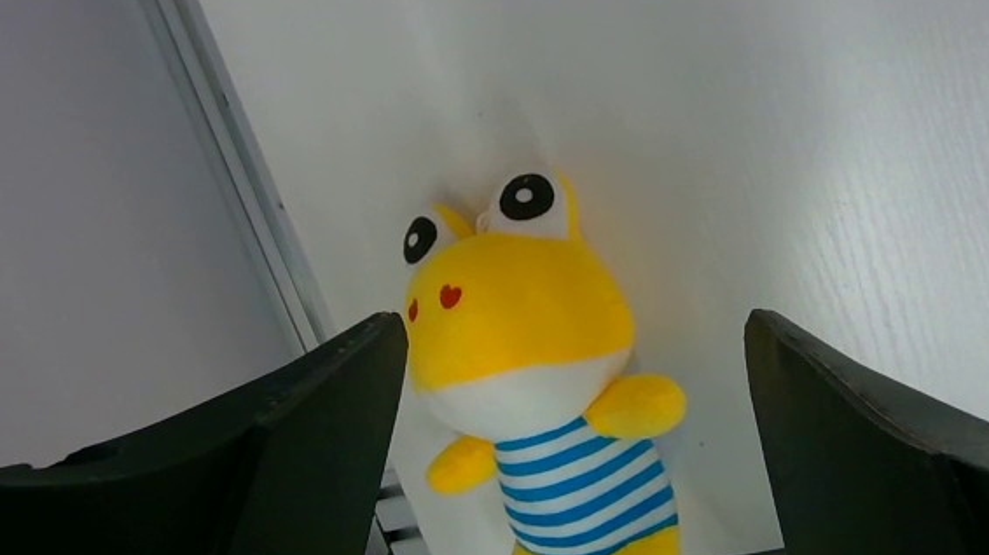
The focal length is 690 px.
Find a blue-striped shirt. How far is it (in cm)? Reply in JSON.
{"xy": [584, 493], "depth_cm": 29.0}
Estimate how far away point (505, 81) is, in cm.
34.0
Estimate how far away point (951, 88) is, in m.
0.286
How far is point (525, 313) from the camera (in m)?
0.275
